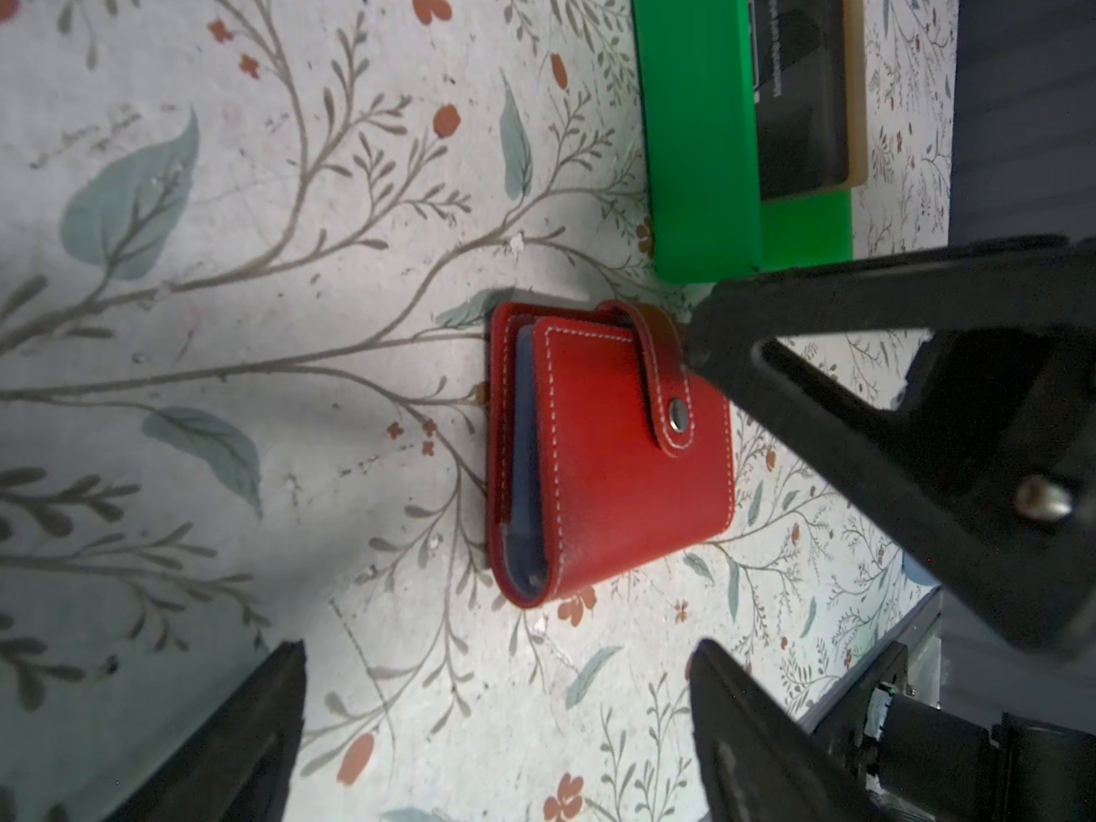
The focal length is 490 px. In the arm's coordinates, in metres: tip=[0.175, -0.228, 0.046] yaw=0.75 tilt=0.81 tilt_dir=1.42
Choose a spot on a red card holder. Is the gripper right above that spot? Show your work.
Red card holder: at (632, 495)
Going straight down, the gripper lands at: (402, 612)
Gap right in the image ≈ 0.061 m
Gap up in the image ≈ 0.023 m
Image right, in the arm's axes = (cos(yaw), sin(yaw)) = (cos(0.75), sin(0.75)) = (0.732, 0.682)
Image up, in the arm's axes = (-sin(yaw), cos(yaw)) = (-0.682, 0.732)
Move = gap right × image right + gap up × image up = 0.061 × (0.732, 0.682) + 0.023 × (-0.682, 0.732) = (0.029, 0.058) m
Goal = tip + move = (0.175, -0.228) + (0.029, 0.058) = (0.204, -0.170) m
Distance to move = √(0.029² + 0.058²) = 0.065 m
Lined up (within 0.02 m)? 0.065 ≥ 0.02, so no
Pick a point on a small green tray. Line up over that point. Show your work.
Small green tray: at (723, 234)
Going straight down, the gripper lands at: (402, 612)
Gap right in the image ≈ 0.096 m
Gap up in the image ≈ 0.098 m
Image right, in the arm's axes = (cos(yaw), sin(yaw)) = (cos(0.75), sin(0.75)) = (0.732, 0.682)
Image up, in the arm's axes = (-sin(yaw), cos(yaw)) = (-0.682, 0.732)
Move = gap right × image right + gap up × image up = 0.096 × (0.732, 0.682) + 0.098 × (-0.682, 0.732) = (0.003, 0.137) m
Goal = tip + move = (0.175, -0.228) + (0.003, 0.137) = (0.178, -0.091) m
Distance to move = √(0.003² + 0.137²) = 0.137 m
Already lined up (within 0.02 m)? 0.137 ≥ 0.02, so no
